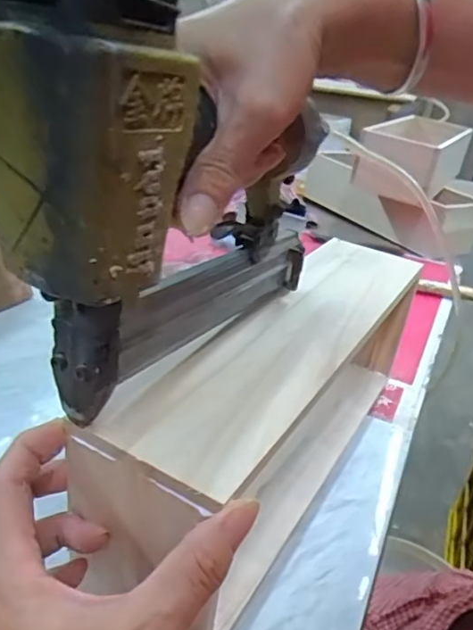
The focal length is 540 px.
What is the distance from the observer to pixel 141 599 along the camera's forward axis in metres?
0.198

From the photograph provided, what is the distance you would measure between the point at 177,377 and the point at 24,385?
0.238 m

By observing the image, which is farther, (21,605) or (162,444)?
(162,444)

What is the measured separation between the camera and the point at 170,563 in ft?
0.670

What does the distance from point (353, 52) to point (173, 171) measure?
128mm

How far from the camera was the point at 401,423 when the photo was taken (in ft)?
1.594

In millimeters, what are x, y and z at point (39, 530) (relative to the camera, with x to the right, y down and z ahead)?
(-96, 105, 265)

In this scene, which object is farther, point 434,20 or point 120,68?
point 434,20

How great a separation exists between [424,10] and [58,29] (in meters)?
0.189

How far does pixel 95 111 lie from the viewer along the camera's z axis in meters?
0.159

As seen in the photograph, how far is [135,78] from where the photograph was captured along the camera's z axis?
0.165 metres

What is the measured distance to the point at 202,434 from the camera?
0.250 metres

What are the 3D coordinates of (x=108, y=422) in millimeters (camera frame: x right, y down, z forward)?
(-59, 50, 251)

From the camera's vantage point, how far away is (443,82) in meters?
0.285

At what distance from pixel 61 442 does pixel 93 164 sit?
138 millimetres

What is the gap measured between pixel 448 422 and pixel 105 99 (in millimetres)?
1719

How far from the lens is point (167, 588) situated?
197 millimetres

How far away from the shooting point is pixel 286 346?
327mm

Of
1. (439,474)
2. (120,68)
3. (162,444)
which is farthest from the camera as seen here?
(439,474)

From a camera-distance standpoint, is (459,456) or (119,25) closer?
(119,25)

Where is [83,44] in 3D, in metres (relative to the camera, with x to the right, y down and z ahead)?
(-0.042, -0.075, 0.152)

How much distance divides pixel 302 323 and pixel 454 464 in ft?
4.686

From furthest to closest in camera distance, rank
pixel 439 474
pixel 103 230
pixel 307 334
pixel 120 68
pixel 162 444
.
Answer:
1. pixel 439 474
2. pixel 307 334
3. pixel 162 444
4. pixel 103 230
5. pixel 120 68
